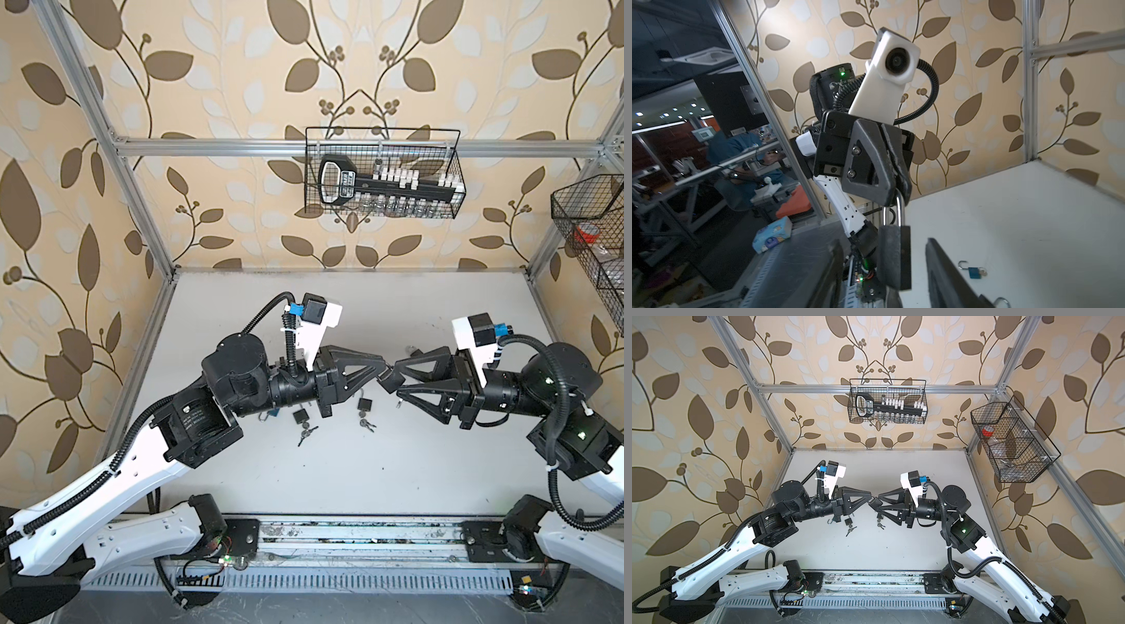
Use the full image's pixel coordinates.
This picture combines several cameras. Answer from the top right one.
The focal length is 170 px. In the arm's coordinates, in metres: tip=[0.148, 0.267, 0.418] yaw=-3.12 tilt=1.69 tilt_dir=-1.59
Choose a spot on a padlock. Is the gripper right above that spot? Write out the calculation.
Padlock: at (894, 256)
Where the gripper would land: (886, 258)
Error right in the picture ≈ 0.005 m
Error up in the picture ≈ -0.002 m
Picture right, in the arm's axes = (cos(yaw), sin(yaw)) = (cos(-3.12), sin(-3.12)) = (-1.000, -0.022)
Picture up, in the arm's axes = (-sin(yaw), cos(yaw)) = (0.022, -1.000)
Move = error right × picture right + error up × picture up = 0.005 × (-1.000, -0.022) + (-0.002) × (0.022, -1.000) = (-0.005, 0.002) m
Target = tip + move = (0.148, 0.267) + (-0.005, 0.002) = (0.143, 0.269) m
Distance to move = √((-0.005)² + 0.002²) = 0.005 m
Lined up (within 0.02 m)? 0.005 < 0.02, so yes
